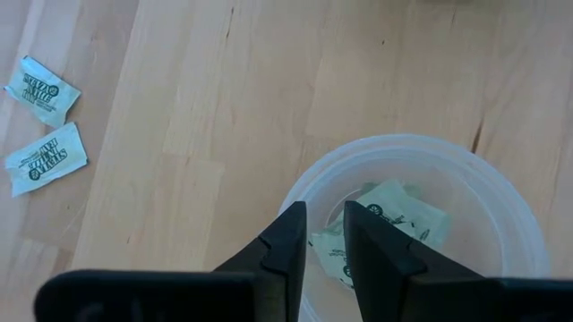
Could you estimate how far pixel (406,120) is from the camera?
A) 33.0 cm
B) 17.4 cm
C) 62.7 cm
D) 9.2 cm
B) 17.4 cm

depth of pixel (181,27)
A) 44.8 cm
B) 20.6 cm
B) 20.6 cm

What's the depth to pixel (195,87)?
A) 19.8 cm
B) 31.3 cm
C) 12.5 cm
A) 19.8 cm

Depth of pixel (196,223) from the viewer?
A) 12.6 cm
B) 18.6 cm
B) 18.6 cm

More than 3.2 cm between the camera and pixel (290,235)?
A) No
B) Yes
B) Yes

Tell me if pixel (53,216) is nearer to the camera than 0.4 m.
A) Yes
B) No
A) Yes

